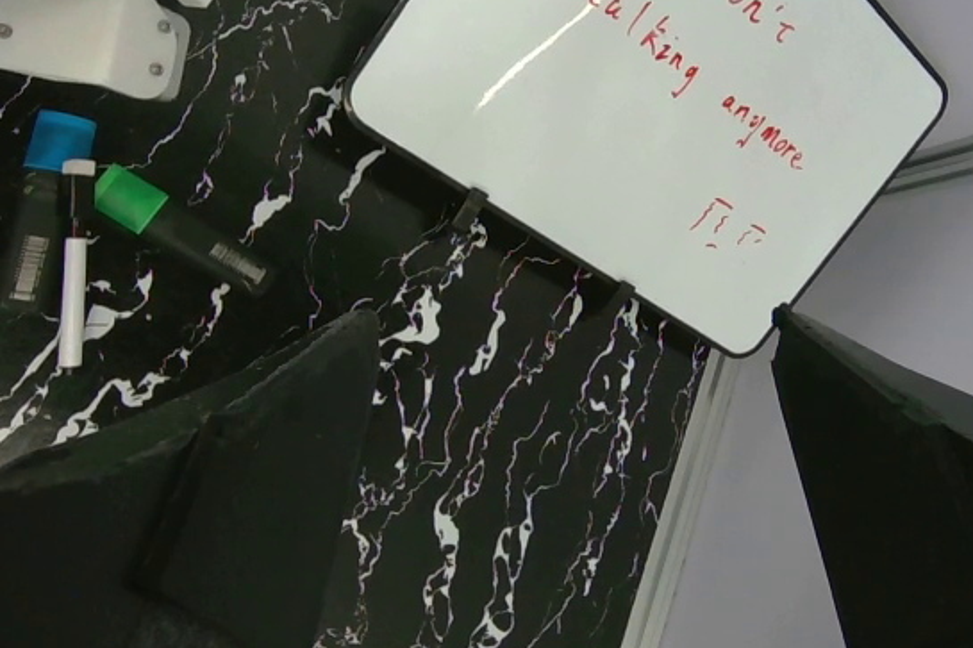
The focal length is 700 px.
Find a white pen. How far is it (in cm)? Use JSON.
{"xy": [77, 172], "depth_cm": 36.0}
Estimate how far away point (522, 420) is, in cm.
51.7
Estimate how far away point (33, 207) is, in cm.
35.6
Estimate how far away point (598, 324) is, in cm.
57.4
